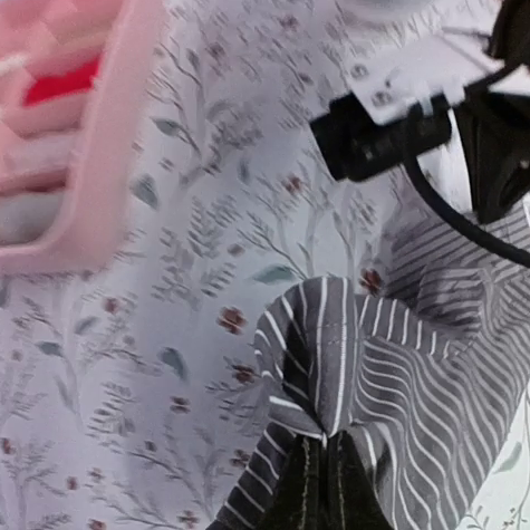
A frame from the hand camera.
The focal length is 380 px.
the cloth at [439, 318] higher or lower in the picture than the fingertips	Higher
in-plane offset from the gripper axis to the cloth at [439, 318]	Right by 67 mm, then down by 37 mm
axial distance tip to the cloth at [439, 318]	115 mm
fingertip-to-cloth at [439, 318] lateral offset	Right by 67 mm
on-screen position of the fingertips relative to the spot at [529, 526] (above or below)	Above
